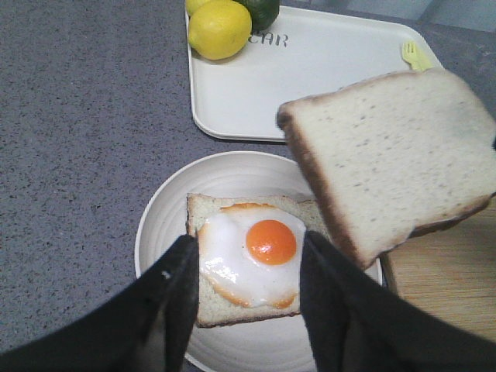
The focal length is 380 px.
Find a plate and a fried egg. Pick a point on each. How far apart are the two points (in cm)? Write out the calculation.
Plate: at (273, 345), depth ~ 28.6 cm
Fried egg: at (250, 242), depth ~ 30.5 cm
Gap across the image ~ 7.5 cm
Depth gap = 30.5 - 28.6 = 1.9 cm
Straight-line distance = sqrt(gap across the image**2 + depth gap**2) = sqrt(7.5**2 + 1.9**2) = 7.7 cm
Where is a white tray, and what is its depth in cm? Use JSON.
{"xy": [321, 52], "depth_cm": 53.4}
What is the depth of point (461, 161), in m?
0.212
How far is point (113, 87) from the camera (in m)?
0.408
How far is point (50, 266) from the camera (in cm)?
28.3
